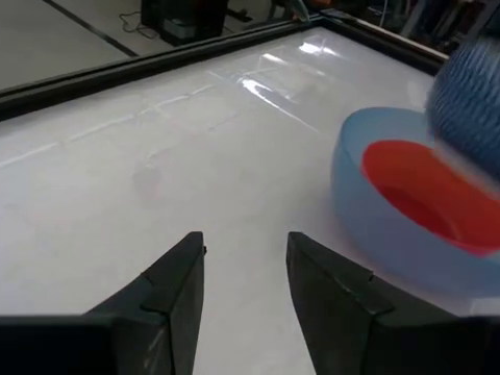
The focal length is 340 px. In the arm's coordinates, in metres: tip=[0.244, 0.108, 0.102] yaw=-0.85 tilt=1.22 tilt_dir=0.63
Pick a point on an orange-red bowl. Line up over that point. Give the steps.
Orange-red bowl: pixel (435, 193)
Spot straight below the gripper: below the image
Error right in the image ≈ 0.196 m
Error up in the image ≈ 0.149 m
Image right, in the arm's axes = (cos(yaw), sin(yaw)) = (cos(-0.85), sin(-0.85)) = (0.660, -0.751)
Image up, in the arm's axes = (-sin(yaw), cos(yaw)) = (0.751, 0.660)
Move = error right · image right + error up · image up = 0.196 · (0.660, -0.751) + 0.149 · (0.751, 0.660) = (0.241, -0.049) m
Goal = tip + move = (0.244, 0.108) + (0.241, -0.049) = (0.485, 0.059) m
Length of the move = √(0.241² + (-0.049)²) = 0.246 m
Lined up already (within 0.02 m)? 0.246 ≥ 0.02, so no
